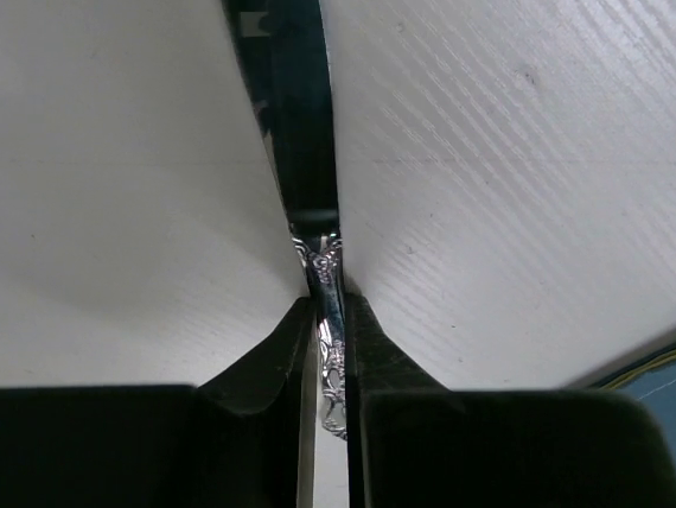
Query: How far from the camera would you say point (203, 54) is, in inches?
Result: 3.7
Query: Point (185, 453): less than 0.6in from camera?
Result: Nope
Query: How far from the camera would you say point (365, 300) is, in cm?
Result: 13.4
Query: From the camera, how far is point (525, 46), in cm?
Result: 9.0
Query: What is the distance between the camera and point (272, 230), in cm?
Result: 12.3
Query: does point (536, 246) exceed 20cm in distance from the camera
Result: Nope
